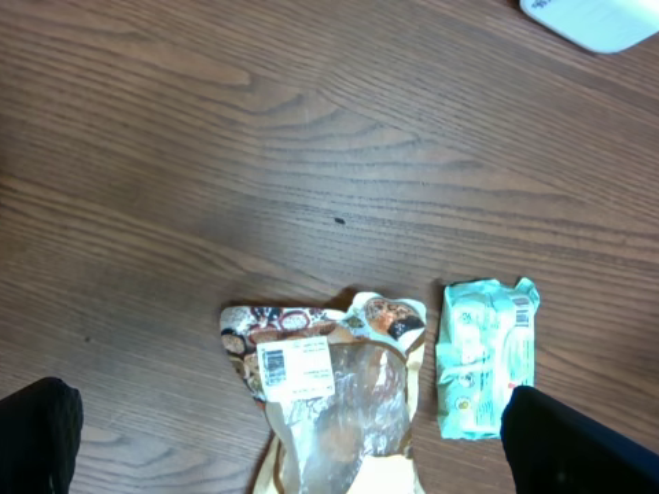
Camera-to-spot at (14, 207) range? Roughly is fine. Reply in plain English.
The camera is 292mm from the spot at (14, 207).
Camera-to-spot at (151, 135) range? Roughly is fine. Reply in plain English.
The camera is 304mm from the spot at (151, 135).
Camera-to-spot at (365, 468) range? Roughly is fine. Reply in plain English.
The camera is 325mm from the spot at (365, 468).
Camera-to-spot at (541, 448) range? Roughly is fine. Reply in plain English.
The camera is 86mm from the spot at (541, 448).
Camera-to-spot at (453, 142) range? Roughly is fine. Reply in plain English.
The camera is 346mm from the spot at (453, 142).
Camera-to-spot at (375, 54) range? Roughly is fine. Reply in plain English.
The camera is 328mm from the spot at (375, 54).
